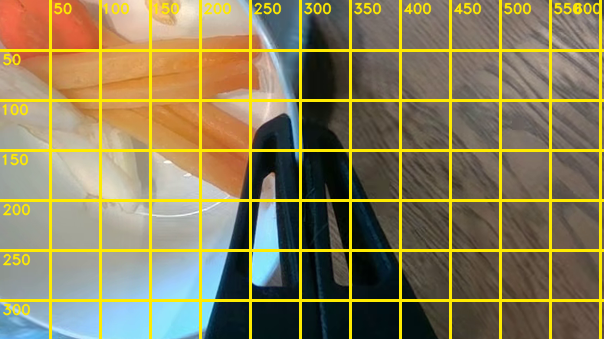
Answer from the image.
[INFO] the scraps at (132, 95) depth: 13.4cm
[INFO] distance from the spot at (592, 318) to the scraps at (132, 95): 52.0cm
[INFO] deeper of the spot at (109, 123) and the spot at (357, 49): the spot at (357, 49)
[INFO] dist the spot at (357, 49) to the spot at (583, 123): 21.4cm
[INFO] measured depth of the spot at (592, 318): 50.4cm
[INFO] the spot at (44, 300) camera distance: 13.7cm
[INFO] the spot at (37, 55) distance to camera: 13.6cm
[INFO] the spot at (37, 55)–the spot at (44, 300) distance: 7.1cm
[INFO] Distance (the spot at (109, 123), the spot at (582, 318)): 51.5cm
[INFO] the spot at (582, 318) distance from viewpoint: 50.7cm
